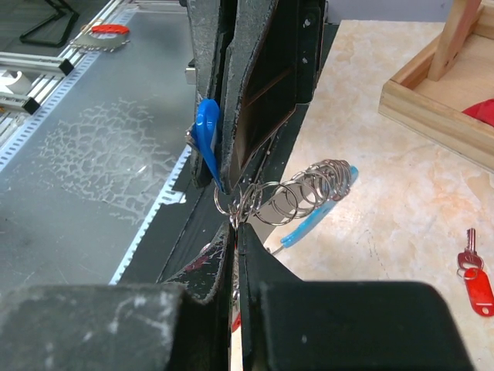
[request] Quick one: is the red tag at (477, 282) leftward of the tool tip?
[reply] no
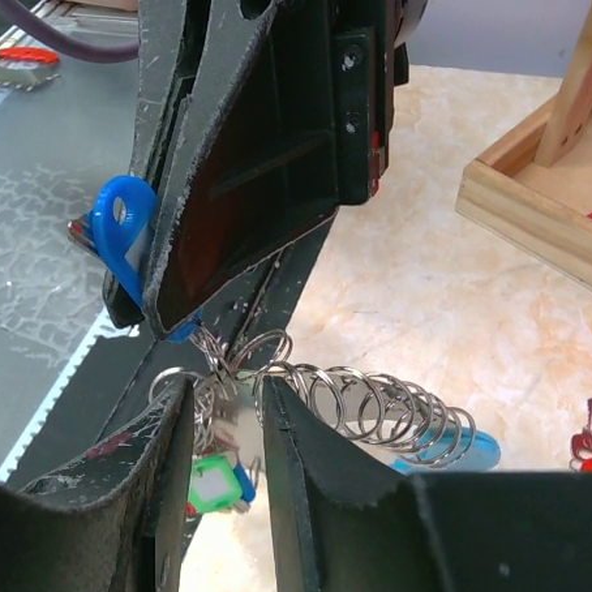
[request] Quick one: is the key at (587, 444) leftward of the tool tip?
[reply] no
